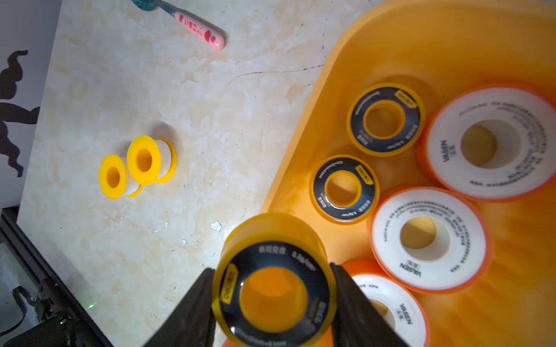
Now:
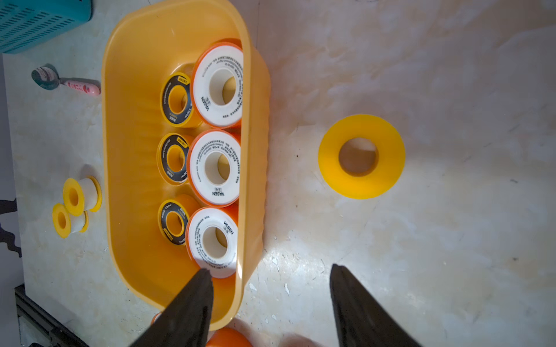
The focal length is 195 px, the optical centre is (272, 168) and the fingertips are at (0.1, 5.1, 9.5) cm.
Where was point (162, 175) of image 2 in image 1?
[309, 198]
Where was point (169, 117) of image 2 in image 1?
[358, 135]
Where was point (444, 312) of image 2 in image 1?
out of view
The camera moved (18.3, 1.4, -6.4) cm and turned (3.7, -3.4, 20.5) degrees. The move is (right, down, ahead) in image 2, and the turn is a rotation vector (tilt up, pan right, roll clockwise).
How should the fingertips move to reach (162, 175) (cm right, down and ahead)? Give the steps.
In image 1: (309, 198)
Lens distortion: small
Corrected for the turn = (309, 198) rotated by (-3.7, 3.4, -20.5) degrees = (332, 194)
Disparity in x = 332 - 162 = 170 px
Pixels from centre = 332 - 272 = 60 px
Depth = (focal length · move right - pixels from centre · move ahead) / disparity = (195 · 18.3 - 60 · (-6.4)) / 170 = (3568.5 - (-384)) / 170 = 3952.5 / 170 = 23.2 cm
Right of the camera = (x - centre x) · depth / focal length = (162 - 272) · 23.2 / 195 = -13.1 cm
Down from the camera = (y - centre y) · depth / focal length = (175 - 168) · 23.2 / 195 = 0.8 cm
Offset = (right, down, depth) - fingertips = (-13.1, 0.8, 23.2) - (0.1, 5.1, 9.5) = (-13.2, -4.3, 13.7) cm
Between the fingers? no
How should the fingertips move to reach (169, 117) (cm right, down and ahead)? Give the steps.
In image 1: (358, 135)
Lens distortion: small
Corrected for the turn = (358, 135) rotated by (-3.7, 3.4, -20.5) degrees = (355, 117)
Disparity in x = 355 - 169 = 186 px
Pixels from centre = 355 - 272 = 83 px
Depth = (focal length · move right - pixels from centre · move ahead) / disparity = (195 · 18.3 - 83 · (-6.4)) / 186 = (3568.5 - (-531.2)) / 186 = 4099.7 / 186 = 22.0 cm
Right of the camera ≈ -11.6 cm
Down from the camera ≈ -5.4 cm
Offset = (right, down, depth) - fingertips = (-11.6, -5.4, 22.0) - (0.1, 5.1, 9.5) = (-11.7, -10.5, 12.5) cm
Between the fingers? no
